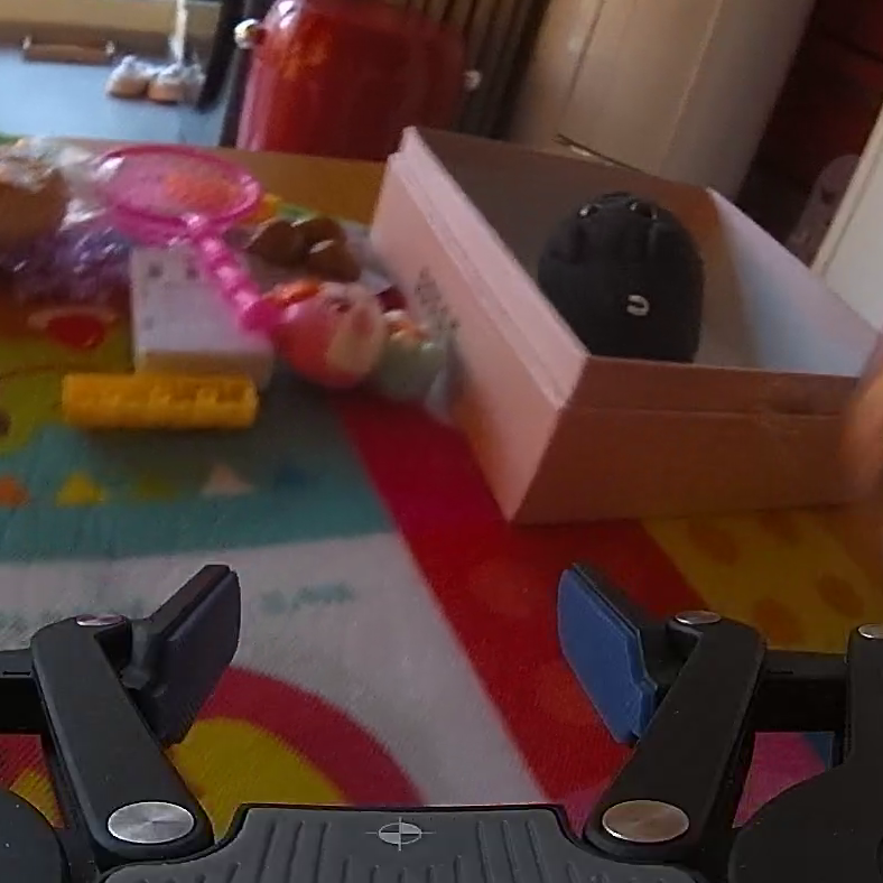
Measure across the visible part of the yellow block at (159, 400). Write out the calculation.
Actual size ≈ 6.6 cm
Opposite edges: (59, 400), (259, 400)
Size in pixels = 259 - 59 = 200 px
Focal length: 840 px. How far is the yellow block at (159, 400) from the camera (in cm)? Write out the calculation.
Distance from the camera = focal length · actual size / size in pixels = 840 · 6.6 / 200 = 27.7 cm
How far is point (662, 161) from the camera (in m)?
1.000
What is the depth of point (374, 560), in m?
0.250
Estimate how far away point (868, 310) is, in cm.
82.2
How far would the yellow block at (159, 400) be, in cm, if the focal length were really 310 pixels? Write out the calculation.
Distance from the camera = focal length · actual size / size in pixels = 310 · 6.6 / 200 = 10.2 cm
